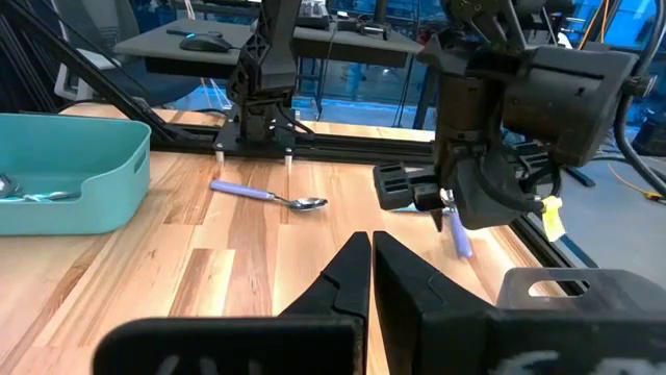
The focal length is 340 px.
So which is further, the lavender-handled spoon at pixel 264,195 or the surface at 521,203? the lavender-handled spoon at pixel 264,195
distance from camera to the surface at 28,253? around 32.4 cm
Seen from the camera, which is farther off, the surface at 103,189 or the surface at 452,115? the surface at 103,189
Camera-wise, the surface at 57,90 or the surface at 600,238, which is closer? the surface at 57,90
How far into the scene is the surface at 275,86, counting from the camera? around 48.6 cm
